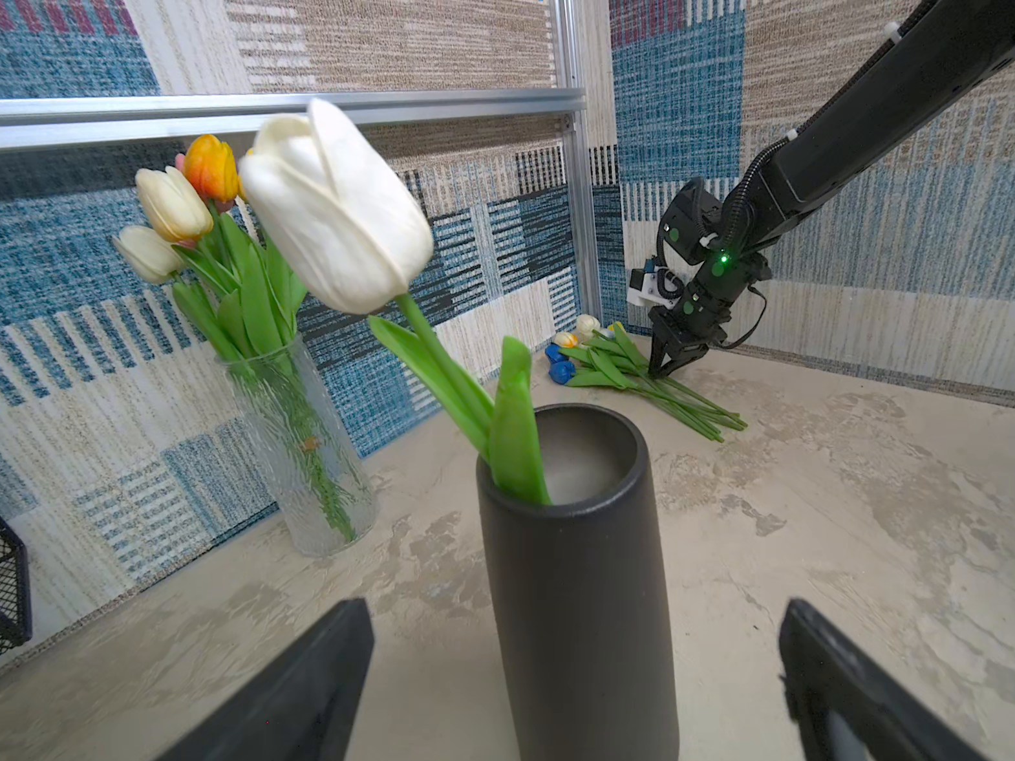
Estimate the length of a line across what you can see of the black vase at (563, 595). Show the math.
True size ≈ 7.4 cm
Edges: (493, 605), (664, 583)
Apparent size = √((664 - 493)² + (605 - 583)²) = 172 px
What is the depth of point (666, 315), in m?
0.56
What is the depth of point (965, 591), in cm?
33.0
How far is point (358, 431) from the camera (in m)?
0.61
